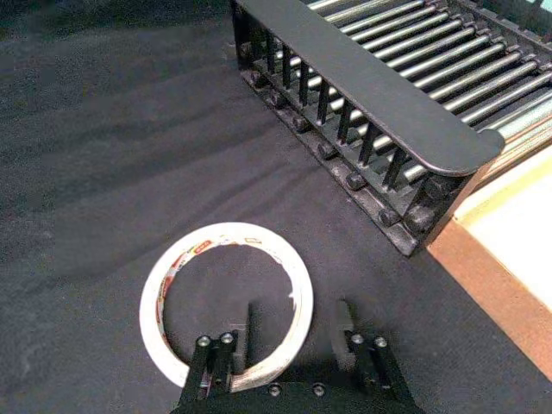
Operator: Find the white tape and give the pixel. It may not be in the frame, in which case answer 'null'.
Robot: (227, 232)
